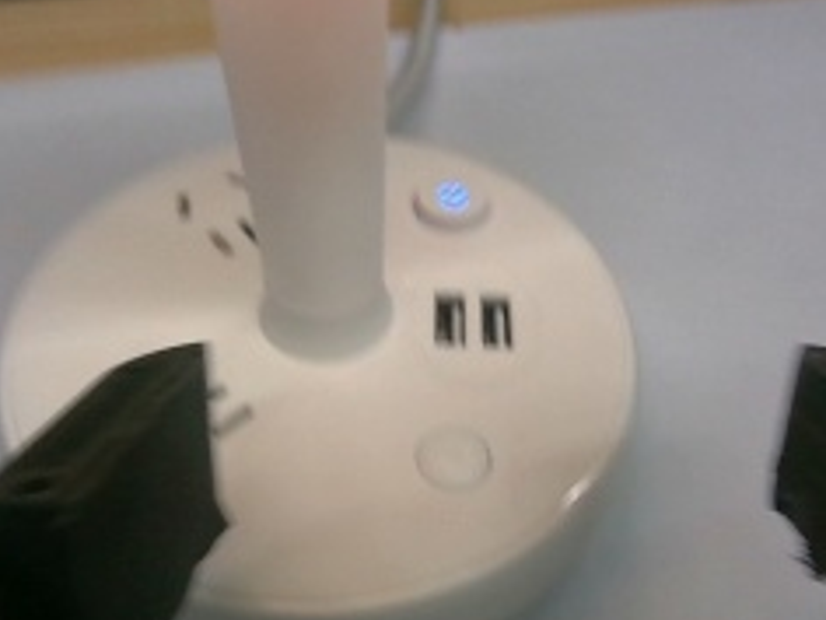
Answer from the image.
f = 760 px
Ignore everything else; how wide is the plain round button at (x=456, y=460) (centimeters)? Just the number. 1.2
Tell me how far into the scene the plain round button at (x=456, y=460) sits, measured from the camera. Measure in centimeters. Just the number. 12.5
